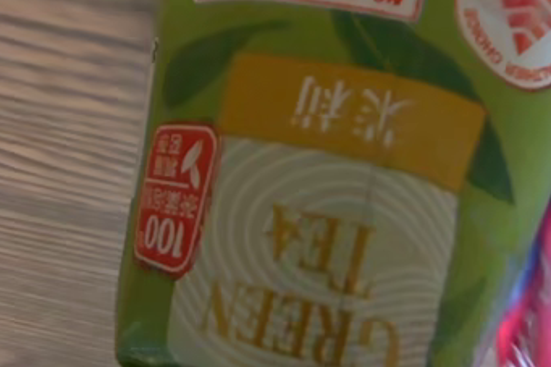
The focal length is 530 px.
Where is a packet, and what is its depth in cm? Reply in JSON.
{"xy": [382, 44], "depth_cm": 6.8}
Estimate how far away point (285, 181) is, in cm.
6.8
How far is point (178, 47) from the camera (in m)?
0.076
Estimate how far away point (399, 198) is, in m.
0.067
